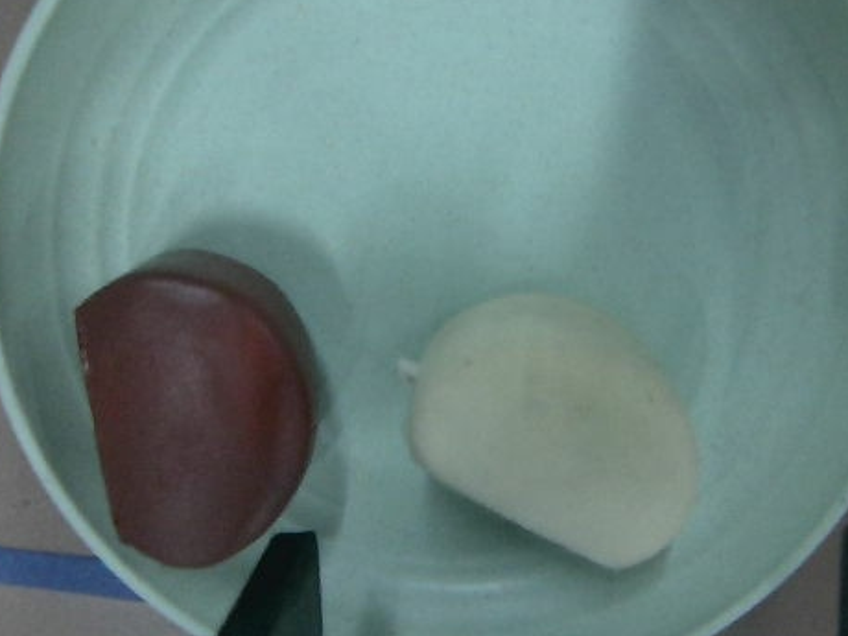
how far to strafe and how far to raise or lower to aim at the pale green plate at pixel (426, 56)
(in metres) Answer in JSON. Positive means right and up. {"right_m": -0.031, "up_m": 0.096}
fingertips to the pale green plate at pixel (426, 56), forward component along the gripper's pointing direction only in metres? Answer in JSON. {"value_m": 0.041}
